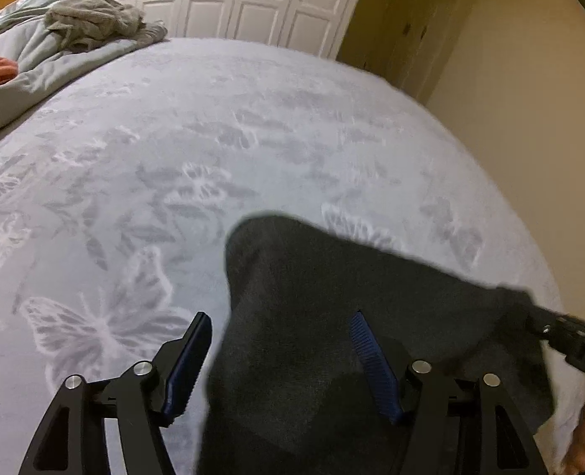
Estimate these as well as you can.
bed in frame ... true
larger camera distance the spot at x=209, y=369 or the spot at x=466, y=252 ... the spot at x=466, y=252
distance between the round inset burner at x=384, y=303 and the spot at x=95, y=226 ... no round inset burner in view
